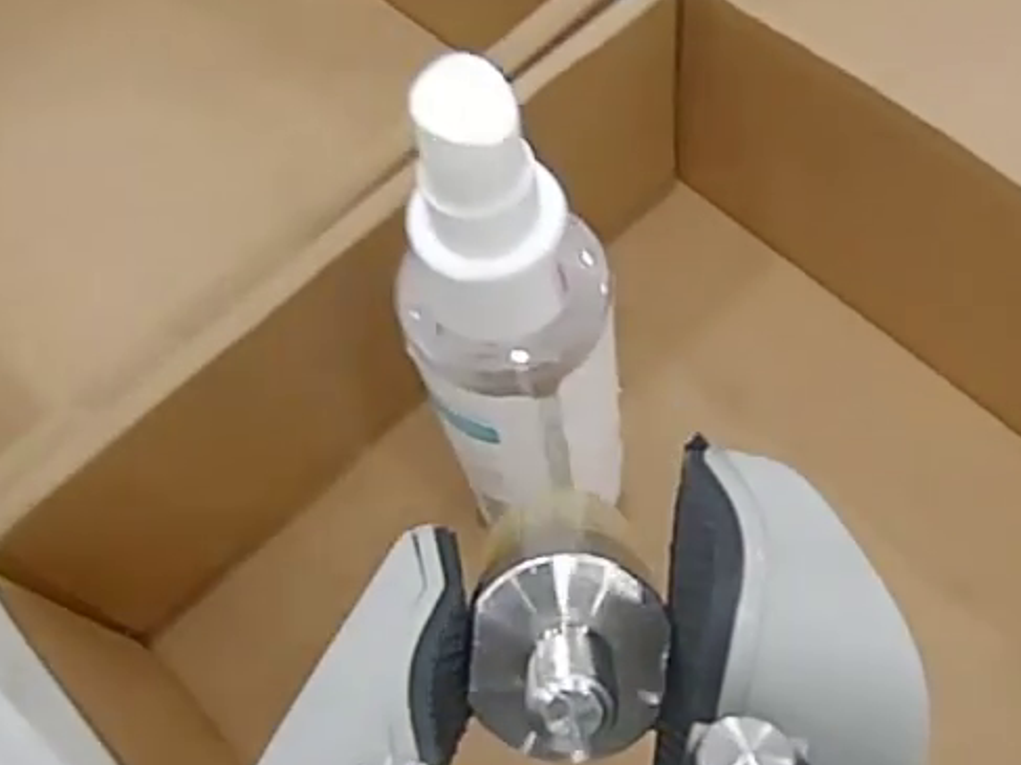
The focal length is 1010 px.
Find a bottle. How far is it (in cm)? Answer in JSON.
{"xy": [502, 286], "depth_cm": 16.1}
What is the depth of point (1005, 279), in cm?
23.2
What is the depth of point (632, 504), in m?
0.265
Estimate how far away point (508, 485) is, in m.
0.219
